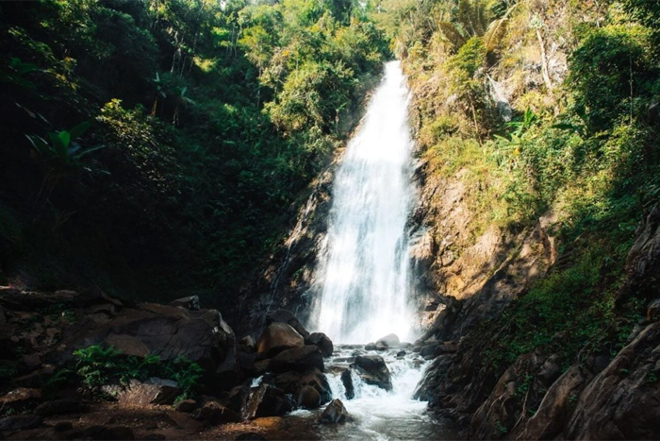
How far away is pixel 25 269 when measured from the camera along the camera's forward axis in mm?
12672

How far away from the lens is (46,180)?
14375mm

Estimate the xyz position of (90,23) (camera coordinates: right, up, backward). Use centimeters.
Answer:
(-1154, 947, -1806)

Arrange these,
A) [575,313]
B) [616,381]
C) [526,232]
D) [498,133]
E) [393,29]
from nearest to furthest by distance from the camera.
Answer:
1. [616,381]
2. [575,313]
3. [526,232]
4. [498,133]
5. [393,29]

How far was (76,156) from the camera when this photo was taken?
46.7 ft

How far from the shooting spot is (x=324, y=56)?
1178 inches

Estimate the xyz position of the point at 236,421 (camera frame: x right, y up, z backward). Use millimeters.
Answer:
(-1638, -3506, -6559)

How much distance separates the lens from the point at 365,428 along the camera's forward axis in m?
6.64

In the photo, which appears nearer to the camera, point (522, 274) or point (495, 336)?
point (495, 336)

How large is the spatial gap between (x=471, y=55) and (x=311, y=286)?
12944 mm

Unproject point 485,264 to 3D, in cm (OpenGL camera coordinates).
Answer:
(547, -156, -1326)

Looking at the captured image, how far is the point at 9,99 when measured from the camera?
15.0 meters

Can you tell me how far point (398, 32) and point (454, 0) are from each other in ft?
22.9

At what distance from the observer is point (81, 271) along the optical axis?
50.7 ft

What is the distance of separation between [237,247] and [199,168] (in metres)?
5.93

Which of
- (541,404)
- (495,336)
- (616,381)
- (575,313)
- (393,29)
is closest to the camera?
(616,381)

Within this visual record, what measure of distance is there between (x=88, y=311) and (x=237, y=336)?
9921 millimetres

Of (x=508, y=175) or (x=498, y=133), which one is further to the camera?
(x=498, y=133)

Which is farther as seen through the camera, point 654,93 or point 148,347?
point 654,93

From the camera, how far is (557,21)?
15.3m

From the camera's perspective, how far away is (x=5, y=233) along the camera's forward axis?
12.6 metres

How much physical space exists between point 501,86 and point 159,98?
19.9 metres

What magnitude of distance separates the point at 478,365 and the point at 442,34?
20506 millimetres
